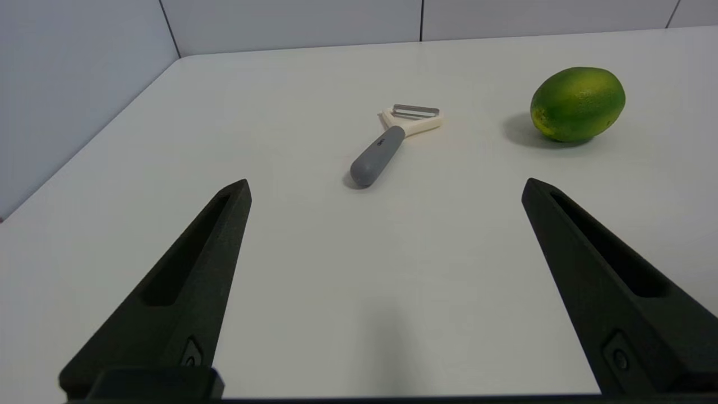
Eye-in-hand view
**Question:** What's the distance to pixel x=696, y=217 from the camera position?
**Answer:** 0.258 m

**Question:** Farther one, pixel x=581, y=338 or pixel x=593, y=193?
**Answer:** pixel x=593, y=193

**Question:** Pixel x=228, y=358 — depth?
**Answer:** 0.197 m

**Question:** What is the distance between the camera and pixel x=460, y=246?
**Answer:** 0.250 m

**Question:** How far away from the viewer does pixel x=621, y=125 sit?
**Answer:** 0.361 m

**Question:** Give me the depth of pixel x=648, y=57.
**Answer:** 0.503 m

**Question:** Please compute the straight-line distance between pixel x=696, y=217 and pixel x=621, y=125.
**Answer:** 0.138 m

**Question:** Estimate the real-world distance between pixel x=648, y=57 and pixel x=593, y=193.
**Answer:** 0.366 m

